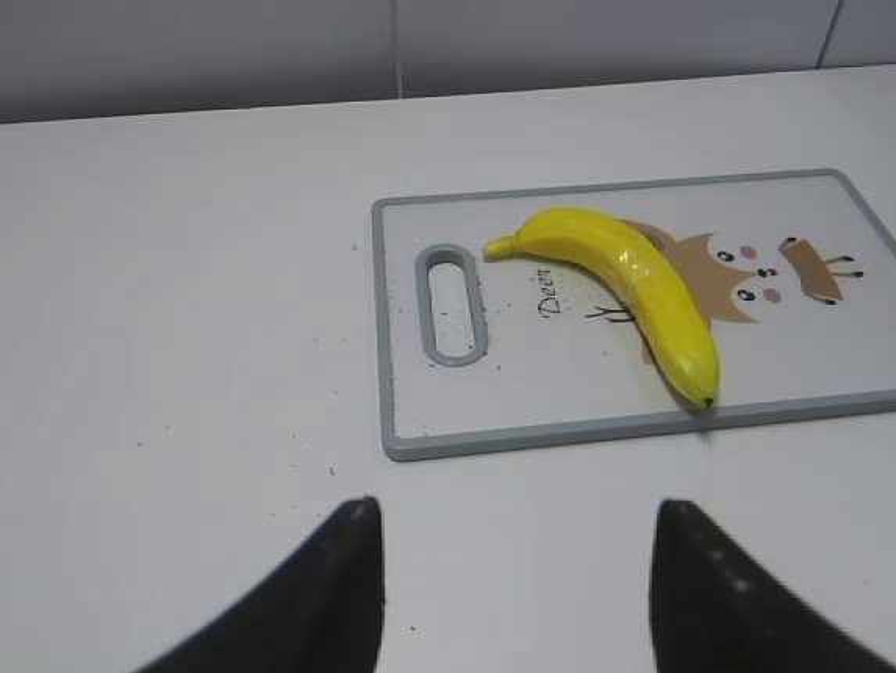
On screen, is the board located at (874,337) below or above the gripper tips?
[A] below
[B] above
B
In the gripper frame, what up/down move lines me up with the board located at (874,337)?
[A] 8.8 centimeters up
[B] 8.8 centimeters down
B
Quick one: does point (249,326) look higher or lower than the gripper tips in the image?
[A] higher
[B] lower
A
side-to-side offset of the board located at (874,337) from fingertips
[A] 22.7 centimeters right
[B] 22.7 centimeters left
A
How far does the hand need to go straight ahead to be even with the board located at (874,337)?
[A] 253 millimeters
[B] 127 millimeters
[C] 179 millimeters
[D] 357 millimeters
D
